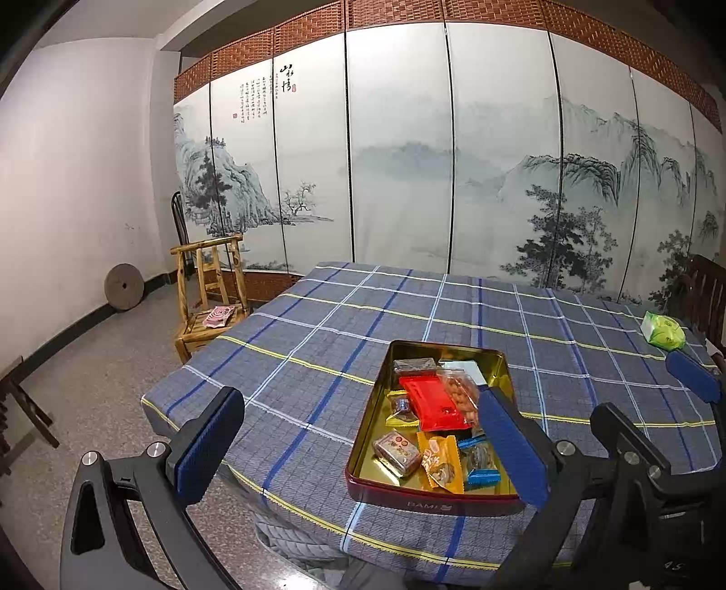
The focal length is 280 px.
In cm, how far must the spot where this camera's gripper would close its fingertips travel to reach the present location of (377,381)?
21.8

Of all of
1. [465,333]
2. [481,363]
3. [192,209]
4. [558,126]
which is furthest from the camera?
[192,209]

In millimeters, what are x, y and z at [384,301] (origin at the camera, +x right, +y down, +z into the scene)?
(52, -16, 645)

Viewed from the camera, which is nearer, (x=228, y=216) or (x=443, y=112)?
(x=443, y=112)

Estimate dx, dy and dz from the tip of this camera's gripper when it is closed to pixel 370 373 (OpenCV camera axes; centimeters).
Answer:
(1.4, 6.6, 29.5)

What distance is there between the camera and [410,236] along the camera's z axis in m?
1.303

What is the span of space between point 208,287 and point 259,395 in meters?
1.151

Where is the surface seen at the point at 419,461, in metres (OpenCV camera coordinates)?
(0.062, 0.165, 0.265)

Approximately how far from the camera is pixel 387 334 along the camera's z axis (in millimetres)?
521

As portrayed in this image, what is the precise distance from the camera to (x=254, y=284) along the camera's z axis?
1.879 m

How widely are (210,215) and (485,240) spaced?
1780mm

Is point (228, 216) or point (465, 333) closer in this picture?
point (465, 333)

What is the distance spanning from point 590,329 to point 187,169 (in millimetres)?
2392

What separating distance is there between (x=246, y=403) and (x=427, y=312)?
406 millimetres

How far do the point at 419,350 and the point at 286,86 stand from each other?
157.5cm

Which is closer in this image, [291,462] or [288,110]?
[291,462]

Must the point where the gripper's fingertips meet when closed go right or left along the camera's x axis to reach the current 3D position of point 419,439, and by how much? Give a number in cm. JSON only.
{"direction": "right", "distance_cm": 6.5}

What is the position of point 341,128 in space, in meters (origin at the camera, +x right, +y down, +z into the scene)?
(-0.098, -0.887, 1.167)

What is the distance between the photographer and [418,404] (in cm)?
30.9

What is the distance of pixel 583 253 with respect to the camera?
98.4 centimetres

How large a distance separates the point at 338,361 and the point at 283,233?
135.0 centimetres

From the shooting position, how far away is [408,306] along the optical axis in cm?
62.6

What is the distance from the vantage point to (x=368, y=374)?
1.389ft

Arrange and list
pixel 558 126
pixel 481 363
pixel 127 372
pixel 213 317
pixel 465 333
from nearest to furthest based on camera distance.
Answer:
pixel 481 363, pixel 465 333, pixel 558 126, pixel 213 317, pixel 127 372

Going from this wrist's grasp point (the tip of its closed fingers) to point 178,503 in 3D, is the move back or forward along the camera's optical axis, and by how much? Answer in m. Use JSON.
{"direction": "back", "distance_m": 0.086}

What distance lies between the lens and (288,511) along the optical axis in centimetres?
23.6

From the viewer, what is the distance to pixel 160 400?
0.351m
